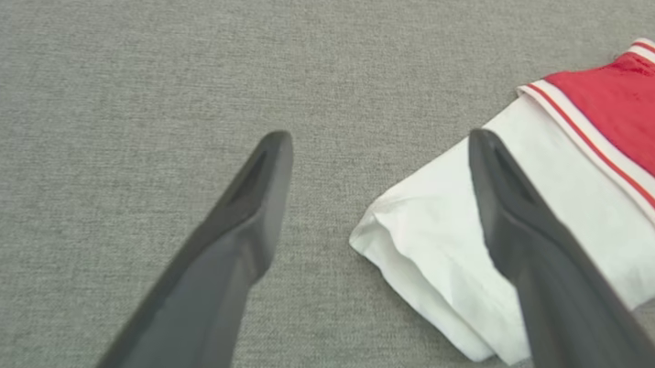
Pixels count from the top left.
**i need the depth for pixel (x=343, y=131)
A rough figure will do.**
21 cm

**What is the depth value of pixel (x=434, y=73)? A rough figure will do.**
23 cm

**Say the depth of pixel (x=155, y=87). A rough figure will do.**
21 cm

**Please estimate how far pixel (x=26, y=146) lies from pixel (x=617, y=320). A rough figure will do.**
21 cm

**Along the viewing direction, how far away is pixel (x=617, y=320)? A rough figure will do.**
6 cm

